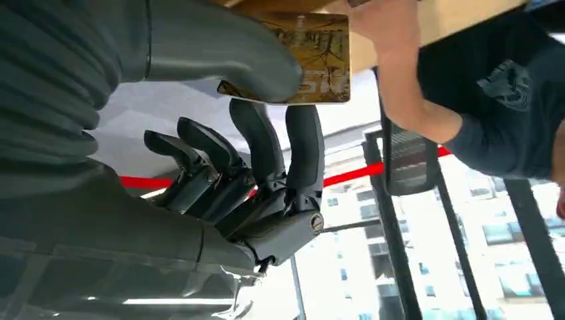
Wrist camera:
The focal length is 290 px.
In this image, the depth of the surface at [446, 19] is roughly 38.3 cm.
